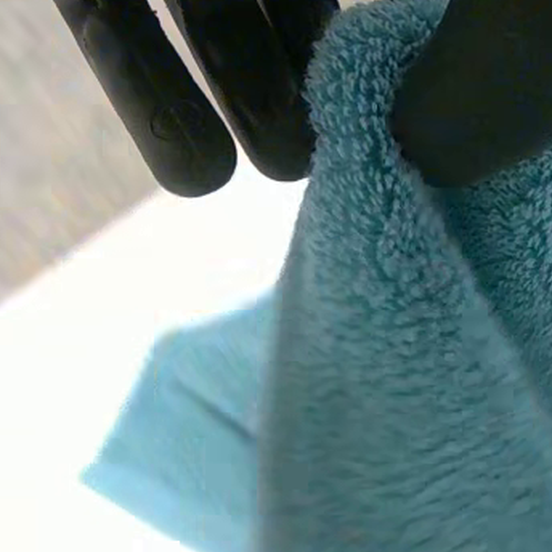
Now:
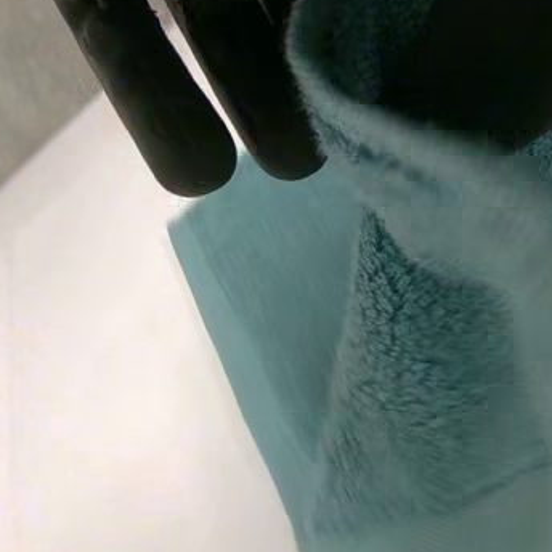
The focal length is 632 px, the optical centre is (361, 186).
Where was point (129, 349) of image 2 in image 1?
out of view
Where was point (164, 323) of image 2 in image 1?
out of view
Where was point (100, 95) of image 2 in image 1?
[33, 284]
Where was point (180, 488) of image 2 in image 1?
out of view
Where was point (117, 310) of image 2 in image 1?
out of view
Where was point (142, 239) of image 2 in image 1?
[8, 485]
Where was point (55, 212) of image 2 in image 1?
out of view
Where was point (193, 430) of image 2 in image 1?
out of view
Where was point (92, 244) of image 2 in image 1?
out of view
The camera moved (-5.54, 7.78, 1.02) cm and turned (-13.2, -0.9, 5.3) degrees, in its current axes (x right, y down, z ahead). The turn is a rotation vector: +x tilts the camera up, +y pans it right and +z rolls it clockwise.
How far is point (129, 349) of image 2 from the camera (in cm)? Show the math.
Same point in image 1: out of view, so can't triangulate
Depth by eye ≈ 35.0 cm
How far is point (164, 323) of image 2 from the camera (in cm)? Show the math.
Same point in image 1: out of view, so can't triangulate
Depth by eye ≈ 34.9 cm
